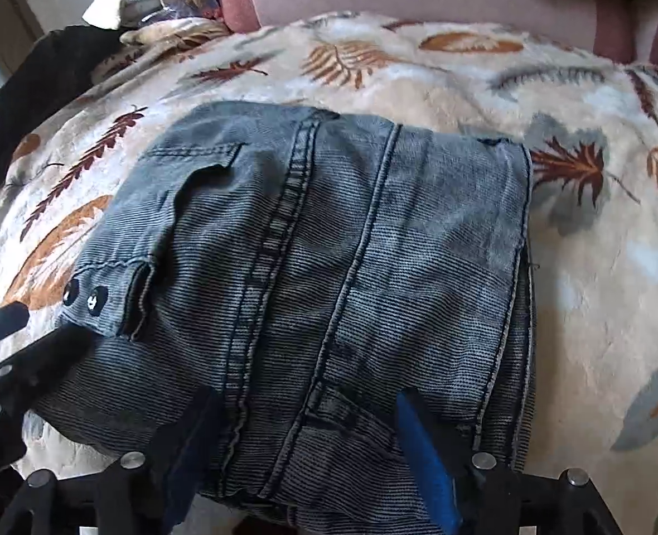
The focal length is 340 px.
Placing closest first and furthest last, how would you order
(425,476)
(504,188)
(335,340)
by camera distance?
(425,476), (335,340), (504,188)

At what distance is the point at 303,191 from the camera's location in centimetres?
14.0

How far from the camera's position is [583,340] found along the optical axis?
126 millimetres

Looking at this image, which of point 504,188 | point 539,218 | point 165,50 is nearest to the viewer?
point 504,188

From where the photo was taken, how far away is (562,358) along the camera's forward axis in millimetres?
124

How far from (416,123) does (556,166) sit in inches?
4.24

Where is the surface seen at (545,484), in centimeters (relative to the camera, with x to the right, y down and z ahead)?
(5.6, 5.2, 6.1)

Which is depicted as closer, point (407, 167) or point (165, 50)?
point (407, 167)

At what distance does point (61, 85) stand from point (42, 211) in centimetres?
44.1

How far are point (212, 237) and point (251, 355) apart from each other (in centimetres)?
4.8

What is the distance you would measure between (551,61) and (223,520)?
53.8 cm

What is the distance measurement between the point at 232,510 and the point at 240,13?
73.9 centimetres

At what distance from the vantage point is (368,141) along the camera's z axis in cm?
15.7

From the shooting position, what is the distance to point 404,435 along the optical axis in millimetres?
95

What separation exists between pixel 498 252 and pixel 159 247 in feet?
0.447

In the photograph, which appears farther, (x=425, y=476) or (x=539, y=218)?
(x=539, y=218)

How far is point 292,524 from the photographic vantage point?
9.5cm

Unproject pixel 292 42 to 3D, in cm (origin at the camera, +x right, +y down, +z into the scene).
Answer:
(-4.3, -31.0, 39.6)

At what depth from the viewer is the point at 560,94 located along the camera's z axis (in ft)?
0.844

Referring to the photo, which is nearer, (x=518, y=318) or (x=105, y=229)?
(x=518, y=318)

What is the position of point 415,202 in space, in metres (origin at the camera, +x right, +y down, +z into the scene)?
(0.036, -0.027, 0.139)

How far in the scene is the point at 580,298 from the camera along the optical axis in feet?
0.457

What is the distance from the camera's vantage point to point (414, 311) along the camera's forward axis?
0.117m
